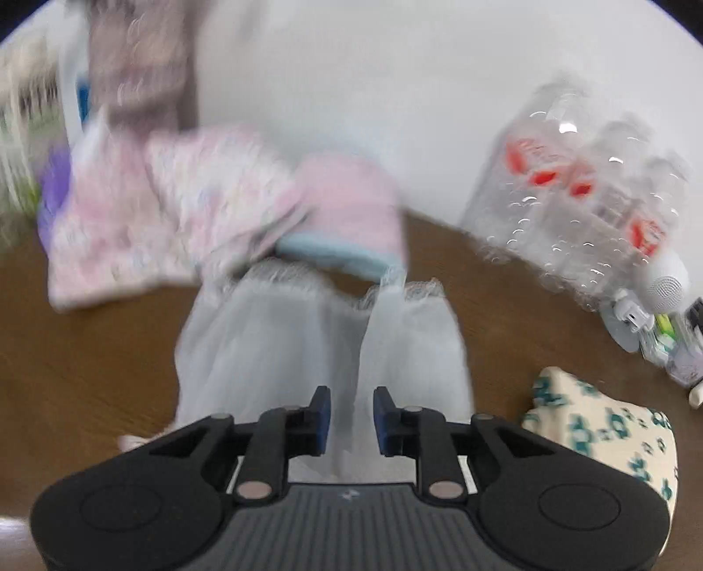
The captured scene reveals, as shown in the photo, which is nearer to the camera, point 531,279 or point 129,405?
point 129,405

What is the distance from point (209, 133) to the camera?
30.4 centimetres

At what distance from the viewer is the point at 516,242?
0.323m

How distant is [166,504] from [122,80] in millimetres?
384

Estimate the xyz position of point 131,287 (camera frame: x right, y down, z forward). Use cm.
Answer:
(-17.3, -2.1, 21.2)

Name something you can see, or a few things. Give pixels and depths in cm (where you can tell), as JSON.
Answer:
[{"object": "white lace-edged garment", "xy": [317, 346]}, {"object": "brown table", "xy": [88, 351], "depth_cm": 18.6}]

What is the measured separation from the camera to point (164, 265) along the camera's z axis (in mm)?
221

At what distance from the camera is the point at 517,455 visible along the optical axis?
69 mm

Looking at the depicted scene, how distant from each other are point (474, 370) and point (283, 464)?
8.27 inches

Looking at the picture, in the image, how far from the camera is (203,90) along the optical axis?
12.34 inches

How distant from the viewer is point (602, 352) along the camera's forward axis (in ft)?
0.950

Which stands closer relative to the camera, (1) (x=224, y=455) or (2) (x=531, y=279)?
(1) (x=224, y=455)

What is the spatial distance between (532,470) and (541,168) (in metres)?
0.269

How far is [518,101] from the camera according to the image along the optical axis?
0.235 m

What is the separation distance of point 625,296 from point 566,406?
8.42 inches

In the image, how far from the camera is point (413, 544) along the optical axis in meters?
0.040

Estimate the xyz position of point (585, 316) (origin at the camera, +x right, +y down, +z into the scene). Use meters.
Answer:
(0.275, 0.002, 0.318)

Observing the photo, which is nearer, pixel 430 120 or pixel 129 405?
pixel 129 405
